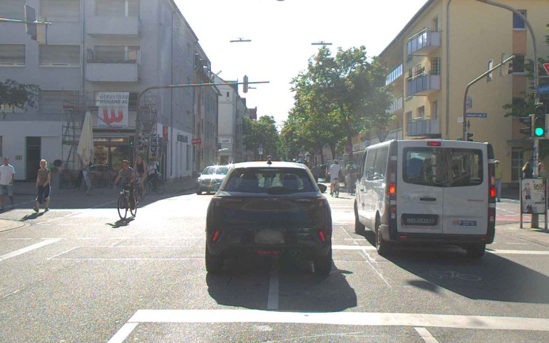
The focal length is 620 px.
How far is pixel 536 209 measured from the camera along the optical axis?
52.3 ft

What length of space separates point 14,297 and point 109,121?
31.6 metres

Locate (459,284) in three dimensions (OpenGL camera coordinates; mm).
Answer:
(2437, -1424, -8143)

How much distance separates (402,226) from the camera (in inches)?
396

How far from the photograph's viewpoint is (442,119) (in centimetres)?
4022

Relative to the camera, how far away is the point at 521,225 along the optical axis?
16.8 meters

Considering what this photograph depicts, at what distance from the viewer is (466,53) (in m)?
40.1

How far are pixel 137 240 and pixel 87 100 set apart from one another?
97.3 feet

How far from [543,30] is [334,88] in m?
15.4

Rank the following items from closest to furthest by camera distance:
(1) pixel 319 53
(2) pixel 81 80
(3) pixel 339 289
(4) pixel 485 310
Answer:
(4) pixel 485 310, (3) pixel 339 289, (2) pixel 81 80, (1) pixel 319 53

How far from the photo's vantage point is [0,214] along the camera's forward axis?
19606mm

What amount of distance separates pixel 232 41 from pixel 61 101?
11.7 metres

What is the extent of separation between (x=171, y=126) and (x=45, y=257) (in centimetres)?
3510

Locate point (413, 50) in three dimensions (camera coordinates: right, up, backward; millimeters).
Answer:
(9711, 8083, -42952)

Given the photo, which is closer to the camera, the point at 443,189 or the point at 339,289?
the point at 339,289

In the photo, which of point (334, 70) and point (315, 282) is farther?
point (334, 70)

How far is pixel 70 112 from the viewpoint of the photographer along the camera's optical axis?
40.3 meters

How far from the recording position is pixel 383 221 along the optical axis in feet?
36.0

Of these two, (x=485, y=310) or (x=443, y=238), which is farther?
(x=443, y=238)

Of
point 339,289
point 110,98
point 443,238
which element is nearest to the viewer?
point 339,289

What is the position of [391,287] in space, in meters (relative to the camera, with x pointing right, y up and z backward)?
(1.48, -1.40, -7.81)

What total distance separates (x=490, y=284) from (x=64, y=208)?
16.0m

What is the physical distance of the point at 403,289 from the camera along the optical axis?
25.7ft
